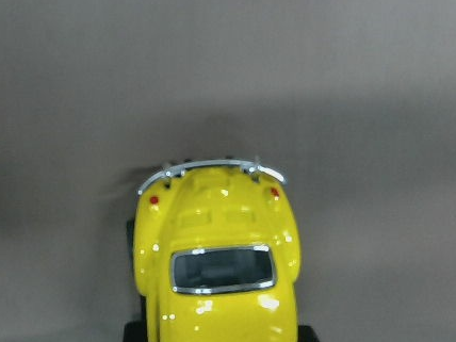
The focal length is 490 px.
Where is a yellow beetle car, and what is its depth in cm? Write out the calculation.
Location: (215, 255)
Edge pixels: (141, 294), (293, 294)
Apparent span = 293 − 141 = 152 px
Physical span ≈ 4.2 cm
Depth = focal length × physical span ÷ apparent span = 490 × 4.2 ÷ 152 = 13.5 cm
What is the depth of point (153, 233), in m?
0.134
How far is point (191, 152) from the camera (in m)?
0.149
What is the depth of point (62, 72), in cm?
14.1
